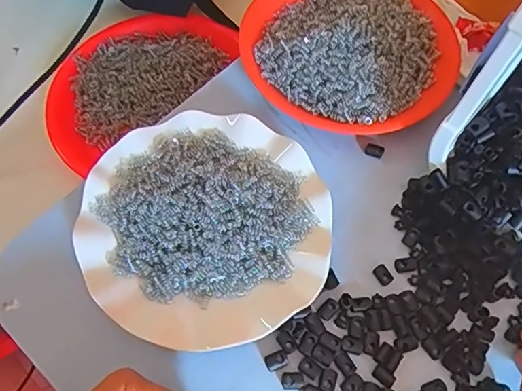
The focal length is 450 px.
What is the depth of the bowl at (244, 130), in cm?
34.4
